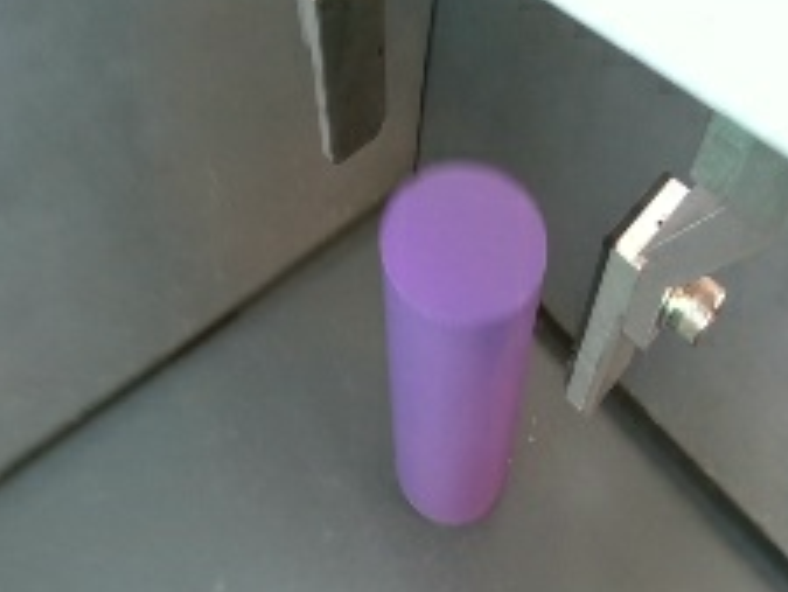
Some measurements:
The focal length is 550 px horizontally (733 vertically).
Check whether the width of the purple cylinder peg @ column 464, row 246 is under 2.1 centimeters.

No

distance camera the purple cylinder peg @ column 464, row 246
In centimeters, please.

16.4 centimeters

